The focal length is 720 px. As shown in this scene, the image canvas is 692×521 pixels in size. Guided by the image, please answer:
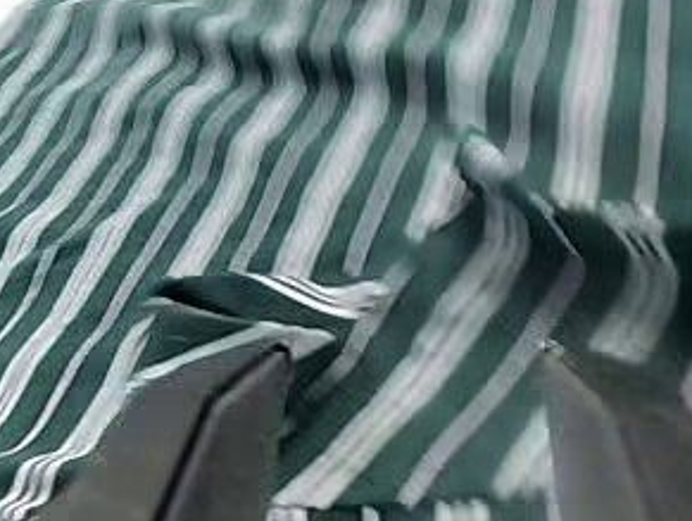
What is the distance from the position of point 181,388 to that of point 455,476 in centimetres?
8.5

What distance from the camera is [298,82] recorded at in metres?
0.258

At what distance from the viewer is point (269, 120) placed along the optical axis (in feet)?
0.821

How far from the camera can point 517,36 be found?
0.755 ft

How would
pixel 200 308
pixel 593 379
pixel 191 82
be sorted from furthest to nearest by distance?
pixel 191 82 > pixel 200 308 > pixel 593 379

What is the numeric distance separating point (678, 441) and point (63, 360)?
7.18 inches

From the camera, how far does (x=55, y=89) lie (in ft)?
1.045

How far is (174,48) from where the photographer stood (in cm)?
30.4

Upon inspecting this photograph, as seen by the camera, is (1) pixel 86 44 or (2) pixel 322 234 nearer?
(2) pixel 322 234

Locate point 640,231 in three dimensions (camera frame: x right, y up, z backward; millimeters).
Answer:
(64, 6, -153)

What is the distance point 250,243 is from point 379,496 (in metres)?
0.090

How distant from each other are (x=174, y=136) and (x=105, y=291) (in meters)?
0.067

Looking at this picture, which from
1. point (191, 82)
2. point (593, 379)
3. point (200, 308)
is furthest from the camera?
point (191, 82)

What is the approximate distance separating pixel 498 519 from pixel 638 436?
78 mm

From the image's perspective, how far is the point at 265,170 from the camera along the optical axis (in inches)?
9.18

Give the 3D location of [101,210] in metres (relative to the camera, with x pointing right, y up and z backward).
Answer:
(-0.083, 0.017, -0.250)

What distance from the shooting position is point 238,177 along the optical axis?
235mm

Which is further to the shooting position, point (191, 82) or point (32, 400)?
point (191, 82)

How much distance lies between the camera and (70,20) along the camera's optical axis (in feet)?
1.164

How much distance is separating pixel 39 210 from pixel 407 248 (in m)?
0.146

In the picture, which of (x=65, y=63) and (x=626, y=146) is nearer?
(x=626, y=146)

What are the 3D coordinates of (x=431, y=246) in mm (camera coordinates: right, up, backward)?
(22, 4, -185)

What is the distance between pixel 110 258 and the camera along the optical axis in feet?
0.758
